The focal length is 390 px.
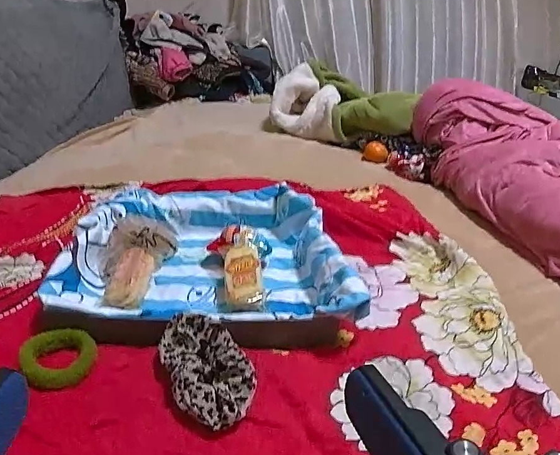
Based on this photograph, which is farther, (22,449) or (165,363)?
(165,363)

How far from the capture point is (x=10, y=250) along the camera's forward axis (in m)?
0.438

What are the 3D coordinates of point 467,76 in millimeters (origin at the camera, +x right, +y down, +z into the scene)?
(1505, -1153, 2565)

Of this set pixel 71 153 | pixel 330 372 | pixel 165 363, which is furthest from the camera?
pixel 71 153

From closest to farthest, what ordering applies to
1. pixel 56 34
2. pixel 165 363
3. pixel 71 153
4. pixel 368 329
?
pixel 165 363 < pixel 368 329 < pixel 71 153 < pixel 56 34

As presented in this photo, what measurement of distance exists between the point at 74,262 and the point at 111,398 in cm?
19.0

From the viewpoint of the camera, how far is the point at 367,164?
3.149 feet

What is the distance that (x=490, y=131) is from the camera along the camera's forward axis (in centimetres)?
78.9

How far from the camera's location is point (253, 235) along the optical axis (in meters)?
0.465

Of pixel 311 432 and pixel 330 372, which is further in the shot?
pixel 330 372

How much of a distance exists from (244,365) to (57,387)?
0.548ft

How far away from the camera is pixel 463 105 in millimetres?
808

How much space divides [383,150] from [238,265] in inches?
27.37

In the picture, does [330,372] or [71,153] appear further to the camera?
[71,153]

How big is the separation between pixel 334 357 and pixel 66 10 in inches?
64.31

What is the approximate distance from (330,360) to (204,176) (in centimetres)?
53.3

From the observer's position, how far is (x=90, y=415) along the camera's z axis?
255mm

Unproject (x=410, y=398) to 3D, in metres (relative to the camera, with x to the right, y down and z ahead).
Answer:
(0.121, 0.143, 0.301)

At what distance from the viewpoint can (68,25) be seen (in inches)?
48.10

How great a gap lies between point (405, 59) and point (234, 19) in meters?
1.246

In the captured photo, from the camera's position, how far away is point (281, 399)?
297 millimetres

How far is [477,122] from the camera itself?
797 millimetres

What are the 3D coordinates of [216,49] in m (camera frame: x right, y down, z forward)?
(-0.312, -1.016, 2.010)
